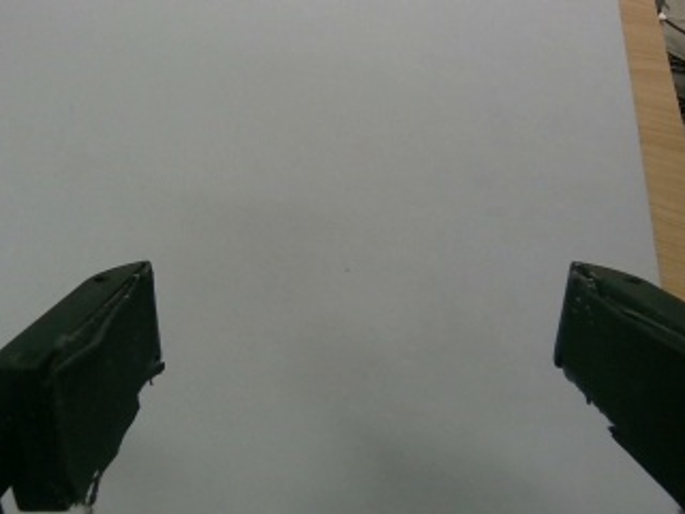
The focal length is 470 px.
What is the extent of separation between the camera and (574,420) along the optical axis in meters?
0.16

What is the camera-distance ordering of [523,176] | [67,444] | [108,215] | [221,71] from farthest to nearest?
[221,71] → [523,176] → [108,215] → [67,444]

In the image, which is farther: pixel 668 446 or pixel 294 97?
pixel 294 97

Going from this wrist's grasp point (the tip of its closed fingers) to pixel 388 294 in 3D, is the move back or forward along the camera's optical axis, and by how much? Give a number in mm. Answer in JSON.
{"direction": "forward", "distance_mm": 62}

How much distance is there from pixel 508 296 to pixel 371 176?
77 millimetres

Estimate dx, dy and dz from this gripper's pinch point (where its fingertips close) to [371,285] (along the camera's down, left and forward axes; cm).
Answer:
(0.4, -0.8, 6.4)

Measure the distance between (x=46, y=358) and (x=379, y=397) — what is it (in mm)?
111

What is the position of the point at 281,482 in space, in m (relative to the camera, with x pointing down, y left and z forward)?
(0.066, 0.018, 0.136)

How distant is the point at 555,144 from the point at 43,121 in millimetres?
245

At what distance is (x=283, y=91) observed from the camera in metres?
0.24

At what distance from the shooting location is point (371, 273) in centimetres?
18.0

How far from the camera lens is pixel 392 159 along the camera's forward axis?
21.6 cm

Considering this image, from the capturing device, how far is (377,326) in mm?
167

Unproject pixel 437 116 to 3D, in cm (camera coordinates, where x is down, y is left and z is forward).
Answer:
(-7.1, -4.7, 23.7)

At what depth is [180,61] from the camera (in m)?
0.24

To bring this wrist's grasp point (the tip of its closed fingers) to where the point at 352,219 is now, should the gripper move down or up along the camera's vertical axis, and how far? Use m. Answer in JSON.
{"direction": "up", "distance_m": 0.022}

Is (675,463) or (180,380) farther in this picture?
(180,380)

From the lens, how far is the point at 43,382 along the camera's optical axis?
2.31 inches

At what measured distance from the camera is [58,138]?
0.667 feet

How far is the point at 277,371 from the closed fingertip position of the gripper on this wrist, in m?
0.06

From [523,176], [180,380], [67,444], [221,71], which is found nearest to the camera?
[67,444]

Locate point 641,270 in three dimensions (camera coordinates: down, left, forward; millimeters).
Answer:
(6, -120, 194)

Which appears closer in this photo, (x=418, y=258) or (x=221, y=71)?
(x=418, y=258)

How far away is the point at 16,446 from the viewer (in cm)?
6.0

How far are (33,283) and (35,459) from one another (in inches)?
4.87

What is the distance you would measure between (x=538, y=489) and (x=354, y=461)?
0.06 m

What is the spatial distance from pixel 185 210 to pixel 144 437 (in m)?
0.09
